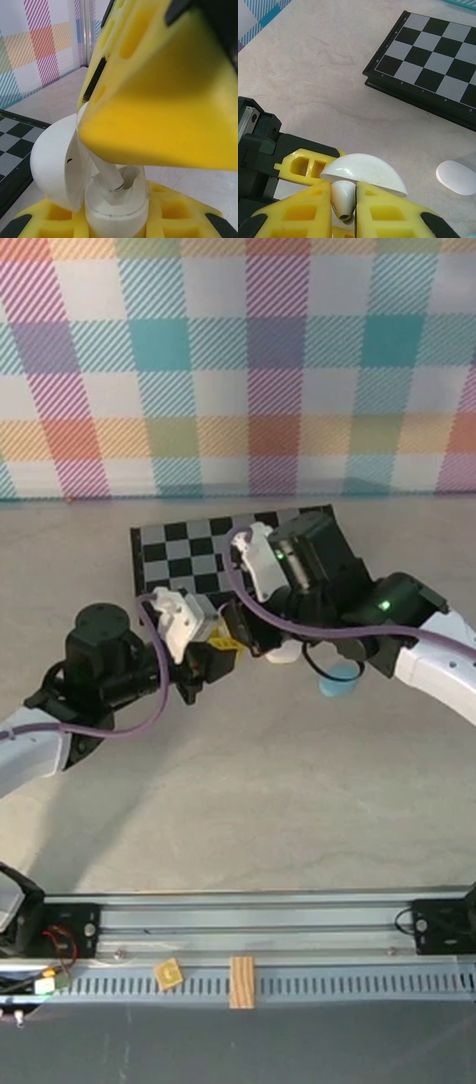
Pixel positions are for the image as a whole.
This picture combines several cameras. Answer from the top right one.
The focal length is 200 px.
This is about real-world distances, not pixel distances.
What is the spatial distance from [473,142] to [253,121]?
35.0cm

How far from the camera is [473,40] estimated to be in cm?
37.7

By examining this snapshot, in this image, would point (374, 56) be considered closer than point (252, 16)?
Yes

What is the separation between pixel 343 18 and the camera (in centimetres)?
51.5

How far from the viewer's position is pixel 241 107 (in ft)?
0.39

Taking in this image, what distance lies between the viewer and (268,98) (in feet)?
1.48

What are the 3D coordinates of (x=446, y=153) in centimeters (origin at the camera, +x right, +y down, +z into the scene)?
(15.3, 6.0, 34.6)

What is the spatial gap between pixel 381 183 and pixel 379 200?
0.086 feet

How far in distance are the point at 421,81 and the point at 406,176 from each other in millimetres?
169

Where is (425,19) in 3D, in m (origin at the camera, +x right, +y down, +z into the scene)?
(0.141, -0.206, 0.415)

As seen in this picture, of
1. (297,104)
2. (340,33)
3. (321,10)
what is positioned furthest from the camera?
(321,10)

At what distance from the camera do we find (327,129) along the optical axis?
0.40 metres

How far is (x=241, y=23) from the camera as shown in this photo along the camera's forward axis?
1.819 ft

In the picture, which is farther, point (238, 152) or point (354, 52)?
point (354, 52)

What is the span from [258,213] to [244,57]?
576 millimetres

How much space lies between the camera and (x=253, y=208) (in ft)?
0.32

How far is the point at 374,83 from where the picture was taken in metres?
0.41

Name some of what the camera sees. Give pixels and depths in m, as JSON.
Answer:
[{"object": "earbud", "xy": [343, 203], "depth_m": 0.080}]
